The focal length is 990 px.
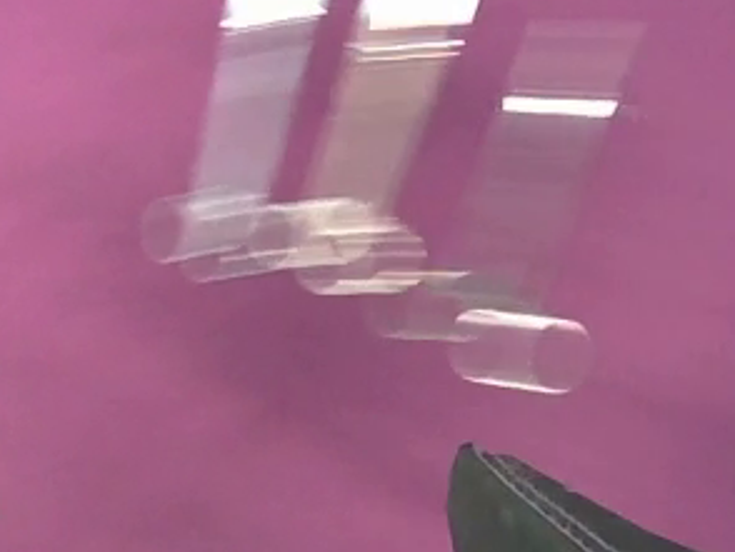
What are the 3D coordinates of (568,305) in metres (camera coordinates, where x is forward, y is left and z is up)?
(0.348, -0.066, -0.011)

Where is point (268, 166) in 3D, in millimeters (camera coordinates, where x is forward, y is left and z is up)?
(417, 42, 46)

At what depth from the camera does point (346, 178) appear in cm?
39.5

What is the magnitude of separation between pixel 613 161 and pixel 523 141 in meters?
0.032

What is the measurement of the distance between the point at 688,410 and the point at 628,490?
0.034m

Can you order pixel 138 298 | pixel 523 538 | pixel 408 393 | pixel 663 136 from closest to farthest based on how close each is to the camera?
pixel 523 538, pixel 663 136, pixel 408 393, pixel 138 298

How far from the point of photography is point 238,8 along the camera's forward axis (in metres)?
0.421

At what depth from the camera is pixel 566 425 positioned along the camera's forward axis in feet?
1.148

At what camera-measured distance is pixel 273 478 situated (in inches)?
16.65

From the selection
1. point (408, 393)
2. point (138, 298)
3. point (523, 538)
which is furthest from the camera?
point (138, 298)

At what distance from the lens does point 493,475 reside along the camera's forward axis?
13.3cm

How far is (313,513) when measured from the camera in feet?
1.350

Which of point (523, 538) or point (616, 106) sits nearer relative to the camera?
point (523, 538)

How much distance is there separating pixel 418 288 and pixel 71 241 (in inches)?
7.99

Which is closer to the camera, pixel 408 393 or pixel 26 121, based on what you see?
pixel 408 393

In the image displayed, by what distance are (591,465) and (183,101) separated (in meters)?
0.234

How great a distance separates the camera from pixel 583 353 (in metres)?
0.346

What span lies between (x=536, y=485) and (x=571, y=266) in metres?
0.228

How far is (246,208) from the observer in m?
0.424

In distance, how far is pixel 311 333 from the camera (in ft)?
1.339

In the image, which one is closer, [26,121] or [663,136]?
[663,136]

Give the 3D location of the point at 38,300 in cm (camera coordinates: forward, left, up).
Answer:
(50.8, 17.5, -1.3)

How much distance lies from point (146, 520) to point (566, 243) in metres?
0.250
